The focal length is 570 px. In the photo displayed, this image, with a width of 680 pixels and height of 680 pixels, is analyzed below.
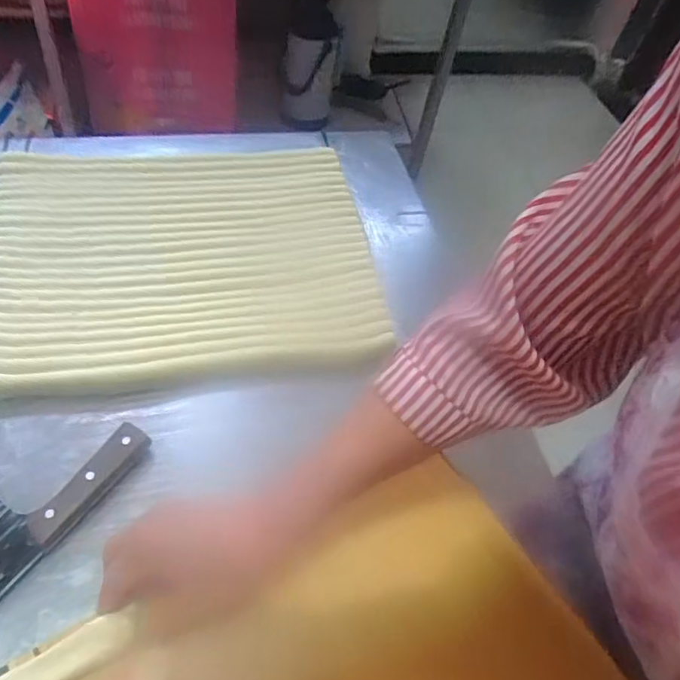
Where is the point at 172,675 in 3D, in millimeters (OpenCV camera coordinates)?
(-115, 231, 384)

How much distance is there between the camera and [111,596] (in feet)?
1.28

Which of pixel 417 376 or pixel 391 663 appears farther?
pixel 391 663

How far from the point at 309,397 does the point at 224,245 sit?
0.21 meters

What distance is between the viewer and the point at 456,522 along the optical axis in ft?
1.61

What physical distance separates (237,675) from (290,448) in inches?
7.47

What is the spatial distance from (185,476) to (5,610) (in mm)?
162

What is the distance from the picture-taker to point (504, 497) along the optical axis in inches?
29.43

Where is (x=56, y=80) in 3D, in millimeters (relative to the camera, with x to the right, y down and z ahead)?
(-795, -728, 1582)

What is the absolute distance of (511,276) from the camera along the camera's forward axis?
1.137ft

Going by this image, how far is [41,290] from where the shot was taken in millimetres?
568

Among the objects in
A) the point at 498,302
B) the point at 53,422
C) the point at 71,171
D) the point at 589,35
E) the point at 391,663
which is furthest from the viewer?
the point at 589,35

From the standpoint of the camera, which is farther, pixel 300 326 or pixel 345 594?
pixel 300 326

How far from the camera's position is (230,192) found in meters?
0.69

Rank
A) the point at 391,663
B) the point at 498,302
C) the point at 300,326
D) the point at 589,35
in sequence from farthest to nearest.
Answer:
1. the point at 589,35
2. the point at 300,326
3. the point at 391,663
4. the point at 498,302

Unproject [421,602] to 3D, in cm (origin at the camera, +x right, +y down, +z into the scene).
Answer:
(6.3, 20.6, 45.0)

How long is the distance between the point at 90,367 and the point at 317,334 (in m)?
0.22

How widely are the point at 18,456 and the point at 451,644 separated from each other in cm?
38.2

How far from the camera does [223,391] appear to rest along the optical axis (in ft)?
1.78

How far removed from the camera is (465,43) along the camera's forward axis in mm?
2238

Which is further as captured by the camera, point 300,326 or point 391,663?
point 300,326

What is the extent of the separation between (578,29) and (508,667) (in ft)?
7.94

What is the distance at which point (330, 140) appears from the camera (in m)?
0.82
